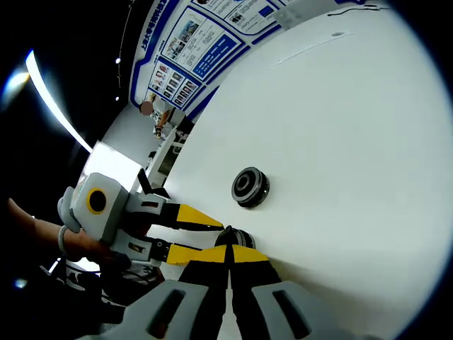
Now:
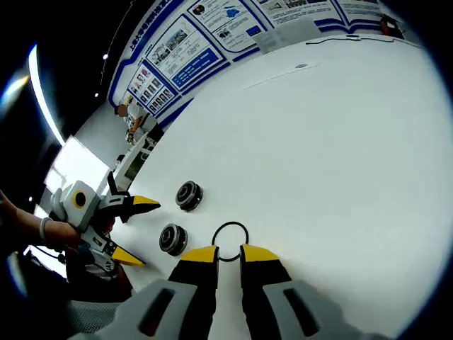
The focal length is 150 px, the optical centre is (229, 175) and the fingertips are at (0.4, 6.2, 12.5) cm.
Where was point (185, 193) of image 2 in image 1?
[247, 184]
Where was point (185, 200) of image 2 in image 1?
[248, 193]
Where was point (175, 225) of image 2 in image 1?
[234, 229]
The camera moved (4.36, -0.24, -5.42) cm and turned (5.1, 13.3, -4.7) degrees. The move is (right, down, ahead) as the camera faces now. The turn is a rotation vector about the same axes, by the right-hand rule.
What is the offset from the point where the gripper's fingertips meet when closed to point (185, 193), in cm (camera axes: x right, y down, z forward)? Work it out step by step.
Same point in image 1: (247, 184)
Lens distortion: small
With the camera's turn undone = (247, 184) rotated by (-5.1, -13.3, 4.7) degrees = (211, 198)
Parallax in x = 211 - 185 = 26 px
Pixels from centre = 211 - 229 = -18 px
Depth = (focal length * move right - pixels from centre * move ahead) / parallax = (150 * 4.36 - (-18) * (-5.42)) / 26 = (654 - 97.56) / 26 = 556.44 / 26 = 21.4 cm
Right of the camera = (x - centre x) * depth / focal length = (185 - 229) * 21.4 / 150 = -6.3 cm
Down from the camera = (y - centre y) * depth / focal length = (193 - 175) * 21.4 / 150 = 2.6 cm
Offset = (right, down, depth) - fingertips = (-6.3, 2.6, 21.4) - (0.4, 6.2, 12.5) = (-6.7, -3.6, 8.9) cm
Would closing now pinch that exact spot? no
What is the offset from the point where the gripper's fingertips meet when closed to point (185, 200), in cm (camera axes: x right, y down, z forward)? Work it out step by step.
Same point in image 1: (248, 193)
Lens distortion: too large to triangulate
Depth by eye ~ 20.1 cm
Right of the camera ~ -6.2 cm
Down from the camera ~ 3.5 cm
Offset = (right, down, depth) - fingertips = (-6.2, 3.5, 20.1) - (0.4, 6.2, 12.5) = (-6.6, -2.7, 7.6) cm
Would closing now pinch that exact spot? no
